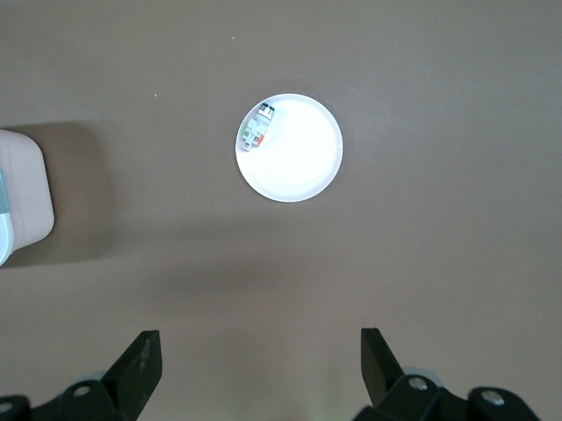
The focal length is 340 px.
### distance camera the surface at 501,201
It's about 23.7 in away.

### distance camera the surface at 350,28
It's about 22.4 in away.

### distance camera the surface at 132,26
It's about 22.8 in away.

